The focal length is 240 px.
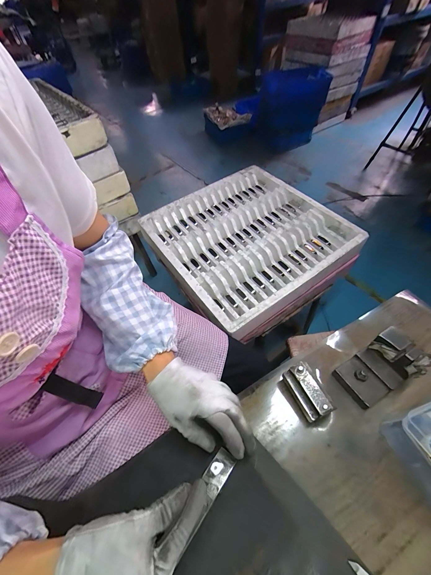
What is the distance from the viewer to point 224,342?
0.57m

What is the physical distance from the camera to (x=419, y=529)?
0.28m

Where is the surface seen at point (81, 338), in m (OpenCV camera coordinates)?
(-0.204, 0.078, 0.368)

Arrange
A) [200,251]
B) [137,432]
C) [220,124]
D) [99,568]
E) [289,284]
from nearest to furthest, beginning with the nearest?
1. [99,568]
2. [137,432]
3. [289,284]
4. [200,251]
5. [220,124]

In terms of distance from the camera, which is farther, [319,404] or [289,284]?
[289,284]

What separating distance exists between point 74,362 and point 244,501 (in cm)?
29.2

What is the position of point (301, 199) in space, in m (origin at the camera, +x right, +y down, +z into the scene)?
(0.318, -0.326, 0.894)

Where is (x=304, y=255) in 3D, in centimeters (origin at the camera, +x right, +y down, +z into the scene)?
(28.1, -10.0, 76.4)

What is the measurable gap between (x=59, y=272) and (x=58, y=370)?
16.7cm

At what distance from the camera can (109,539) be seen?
0.644ft

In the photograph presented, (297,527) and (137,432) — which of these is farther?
(137,432)

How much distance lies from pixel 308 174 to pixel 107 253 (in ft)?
7.81

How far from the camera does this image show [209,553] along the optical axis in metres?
0.27

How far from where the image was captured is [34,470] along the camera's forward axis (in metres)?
0.36

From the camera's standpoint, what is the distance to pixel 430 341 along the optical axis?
0.41 meters

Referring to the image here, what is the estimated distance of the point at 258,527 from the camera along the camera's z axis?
0.28 meters

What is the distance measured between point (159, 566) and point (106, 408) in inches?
9.80

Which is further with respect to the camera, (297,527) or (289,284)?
(289,284)

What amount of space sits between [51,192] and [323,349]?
1.420 ft

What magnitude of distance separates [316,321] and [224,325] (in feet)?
3.12

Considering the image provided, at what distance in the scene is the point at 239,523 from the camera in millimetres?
286

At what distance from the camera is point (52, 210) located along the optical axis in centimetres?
23.9

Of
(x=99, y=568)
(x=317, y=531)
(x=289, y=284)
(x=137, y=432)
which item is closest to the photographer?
(x=99, y=568)
